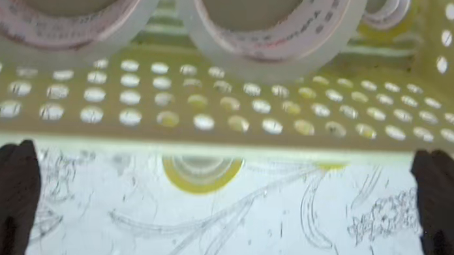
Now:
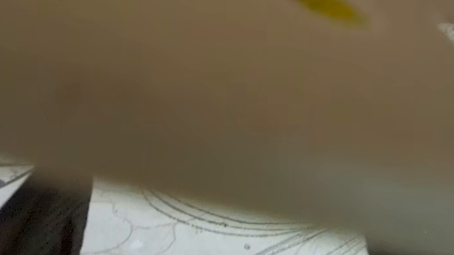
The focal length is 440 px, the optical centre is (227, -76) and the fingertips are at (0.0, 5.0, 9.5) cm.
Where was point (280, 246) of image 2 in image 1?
[190, 238]
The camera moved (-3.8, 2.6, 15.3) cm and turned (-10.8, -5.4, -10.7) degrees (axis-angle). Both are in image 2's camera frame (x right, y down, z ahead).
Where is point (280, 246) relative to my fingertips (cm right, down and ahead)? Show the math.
In image 1: (190, 238)
Lens distortion: small, but non-square pixels can throw off triangulation
Depth by eye ≈ 12.8 cm
Right of the camera ≈ 1.6 cm
Down from the camera ≈ 8.8 cm
Offset = (right, down, depth) − fingertips = (1.6, 8.8, 12.8) − (0.0, 5.0, 9.5) = (1.6, 3.8, 3.3) cm
Between the fingers? no
